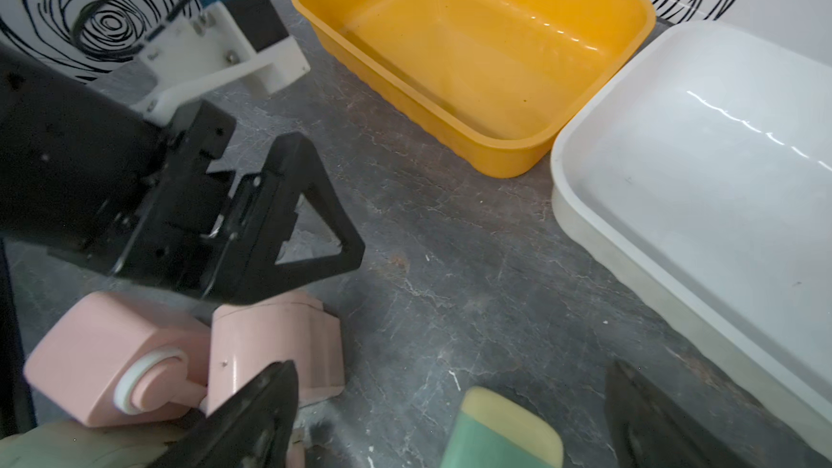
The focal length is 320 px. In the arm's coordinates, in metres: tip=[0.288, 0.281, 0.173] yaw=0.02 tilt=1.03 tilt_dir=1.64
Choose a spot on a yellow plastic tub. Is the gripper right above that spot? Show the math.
Yellow plastic tub: pixel (482, 31)
Spot straight below the gripper: (464, 392)
Gap right in the image ≈ 0.029 m
Gap up in the image ≈ 0.384 m
Image right, in the arm's axes = (cos(yaw), sin(yaw)) = (cos(0.02), sin(0.02)) = (1.000, 0.020)
Image up, in the arm's axes = (-sin(yaw), cos(yaw)) = (-0.020, 1.000)
Move = gap right · image right + gap up · image up = 0.029 · (1.000, 0.020) + 0.384 · (-0.020, 1.000) = (0.021, 0.385) m
Target = tip + move = (0.288, 0.281) + (0.021, 0.385) = (0.309, 0.666) m
Length of the move = √(0.021² + 0.385²) = 0.386 m
Lined up (within 0.02 m)? 0.386 ≥ 0.02, so no
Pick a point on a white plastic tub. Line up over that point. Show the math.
White plastic tub: pixel (734, 164)
Spot straight below the gripper: (464, 392)
Gap right in the image ≈ 0.255 m
Gap up in the image ≈ 0.177 m
Image right, in the arm's axes = (cos(yaw), sin(yaw)) = (cos(0.02), sin(0.02)) = (1.000, 0.020)
Image up, in the arm's axes = (-sin(yaw), cos(yaw)) = (-0.020, 1.000)
Move = gap right · image right + gap up · image up = 0.255 · (1.000, 0.020) + 0.177 · (-0.020, 1.000) = (0.251, 0.182) m
Target = tip + move = (0.288, 0.281) + (0.251, 0.182) = (0.539, 0.463) m
Length of the move = √(0.251² + 0.182²) = 0.310 m
Lined up to begin with (within 0.02 m)? 0.310 ≥ 0.02, so no
